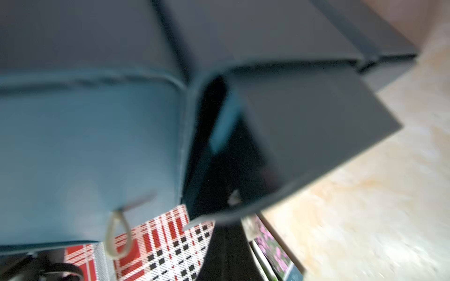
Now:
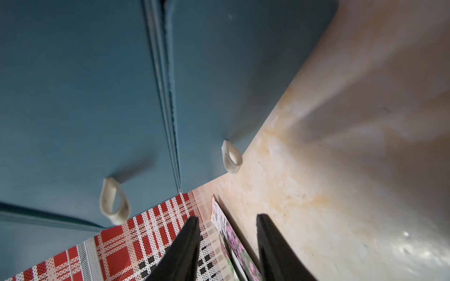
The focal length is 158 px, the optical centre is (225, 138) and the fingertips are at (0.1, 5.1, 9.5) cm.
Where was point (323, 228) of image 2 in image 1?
[367, 205]
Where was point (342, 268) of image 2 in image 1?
[382, 236]
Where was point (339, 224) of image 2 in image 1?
[384, 200]
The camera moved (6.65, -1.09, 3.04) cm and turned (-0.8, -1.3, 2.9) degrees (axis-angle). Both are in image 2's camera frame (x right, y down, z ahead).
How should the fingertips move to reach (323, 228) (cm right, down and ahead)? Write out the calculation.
Same point in image 1: (367, 205)
Lens distortion: small
With the camera's turn undone = (367, 205) rotated by (0.8, 1.3, -2.9) degrees = (376, 196)
Parallax in x = 376 - 323 = 53 px
Pixels from centre = 376 - 225 = 151 px
Depth = (focal length * move right - pixels from centre * move ahead) / parallax = (158 * 6.65 - 151 * 3.04) / 53 = (1050.7 - 459.04) / 53 = 591.66 / 53 = 11.2 cm
Right of the camera ≈ 6.9 cm
Down from the camera ≈ 6.0 cm
Offset = (right, down, depth) - fingertips = (6.9, 6.0, 11.2) - (0.1, 5.1, 9.5) = (6.8, 0.9, 1.7) cm
Would closing now pinch that exact spot? no
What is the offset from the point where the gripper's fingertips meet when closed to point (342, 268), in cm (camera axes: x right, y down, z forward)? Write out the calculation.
Same point in image 1: (382, 236)
Lens distortion: small
With the camera's turn undone = (382, 236) rotated by (0.8, 1.3, -2.9) degrees = (393, 227)
Parallax in x = 393 - 342 = 51 px
Pixels from centre = 393 - 225 = 168 px
Depth = (focal length * move right - pixels from centre * move ahead) / parallax = (158 * 6.65 - 168 * 3.04) / 51 = (1050.7 - 510.72) / 51 = 539.98 / 51 = 10.6 cm
Right of the camera ≈ 7.9 cm
Down from the camera ≈ 8.2 cm
Offset = (right, down, depth) - fingertips = (7.9, 8.2, 10.6) - (0.1, 5.1, 9.5) = (7.8, 3.1, 1.1) cm
Would closing now pinch that exact spot? no
